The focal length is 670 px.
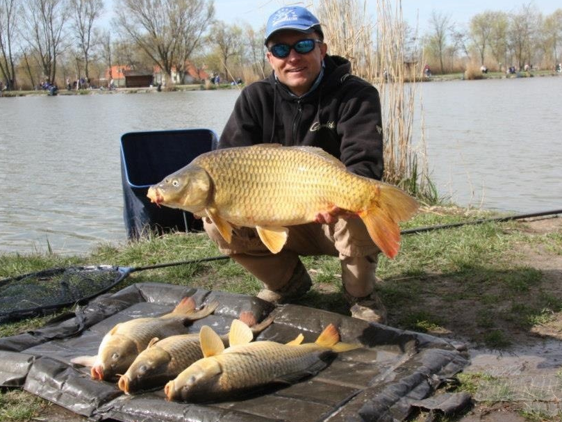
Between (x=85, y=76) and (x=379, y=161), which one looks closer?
(x=379, y=161)

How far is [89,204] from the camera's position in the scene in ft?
25.8

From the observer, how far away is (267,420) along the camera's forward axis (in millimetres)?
1959

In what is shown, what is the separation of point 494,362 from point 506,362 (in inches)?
1.8

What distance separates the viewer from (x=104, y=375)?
2336 mm

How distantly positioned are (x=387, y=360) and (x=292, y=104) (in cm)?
128

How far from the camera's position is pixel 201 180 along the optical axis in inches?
91.3

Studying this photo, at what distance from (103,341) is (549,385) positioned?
156 centimetres

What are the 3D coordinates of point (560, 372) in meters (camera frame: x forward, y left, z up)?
(2.33, -0.98, -0.56)

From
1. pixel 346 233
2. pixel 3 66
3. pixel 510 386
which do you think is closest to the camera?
pixel 510 386

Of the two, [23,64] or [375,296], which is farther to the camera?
[23,64]

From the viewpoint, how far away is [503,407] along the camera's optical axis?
6.93 ft

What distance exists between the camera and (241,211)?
2362mm

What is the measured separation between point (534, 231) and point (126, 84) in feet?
220

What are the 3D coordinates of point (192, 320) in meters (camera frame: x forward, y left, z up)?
(2.89, 0.38, -0.47)

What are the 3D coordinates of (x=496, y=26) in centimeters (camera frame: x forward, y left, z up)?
(6003, -1938, 1663)

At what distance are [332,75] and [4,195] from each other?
6.84m

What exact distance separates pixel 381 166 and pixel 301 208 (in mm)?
638

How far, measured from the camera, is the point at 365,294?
9.78 ft

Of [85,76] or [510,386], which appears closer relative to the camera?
[510,386]

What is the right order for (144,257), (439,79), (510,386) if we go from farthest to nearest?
(439,79), (144,257), (510,386)

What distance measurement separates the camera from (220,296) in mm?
3027

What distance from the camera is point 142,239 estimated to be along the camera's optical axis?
488 centimetres
